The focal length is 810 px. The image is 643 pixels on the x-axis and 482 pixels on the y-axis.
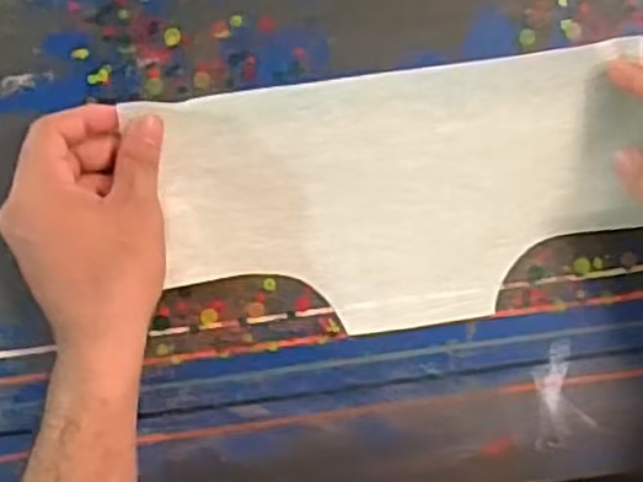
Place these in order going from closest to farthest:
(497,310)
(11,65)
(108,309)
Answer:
(108,309), (497,310), (11,65)

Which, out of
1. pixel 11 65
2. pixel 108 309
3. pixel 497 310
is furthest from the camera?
pixel 11 65

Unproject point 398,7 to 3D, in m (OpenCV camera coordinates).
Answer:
(0.049, -0.143, 0.511)

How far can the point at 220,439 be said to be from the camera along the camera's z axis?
49.0cm

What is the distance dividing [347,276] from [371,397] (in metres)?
0.075

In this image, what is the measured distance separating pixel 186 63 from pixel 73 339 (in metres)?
0.188

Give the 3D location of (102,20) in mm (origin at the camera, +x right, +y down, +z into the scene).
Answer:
(-131, -133, 525)

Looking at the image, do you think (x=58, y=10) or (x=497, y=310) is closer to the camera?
(x=497, y=310)

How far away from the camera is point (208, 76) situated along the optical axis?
0.517m

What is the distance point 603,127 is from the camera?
0.476 m

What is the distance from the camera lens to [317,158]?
49.9 centimetres

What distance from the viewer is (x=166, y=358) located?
49.5 cm

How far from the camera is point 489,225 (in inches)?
19.20

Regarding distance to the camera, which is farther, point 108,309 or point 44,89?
point 44,89

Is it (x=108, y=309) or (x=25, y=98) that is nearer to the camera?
(x=108, y=309)

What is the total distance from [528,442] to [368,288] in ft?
0.443

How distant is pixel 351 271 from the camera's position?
49.2cm

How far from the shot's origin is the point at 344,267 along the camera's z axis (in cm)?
49.3

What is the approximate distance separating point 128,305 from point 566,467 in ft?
0.902

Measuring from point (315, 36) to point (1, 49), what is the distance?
19.1 centimetres

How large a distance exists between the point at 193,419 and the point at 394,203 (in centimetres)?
17.8

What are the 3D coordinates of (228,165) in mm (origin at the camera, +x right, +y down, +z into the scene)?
(-54, -44, 496)

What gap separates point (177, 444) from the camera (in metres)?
0.490
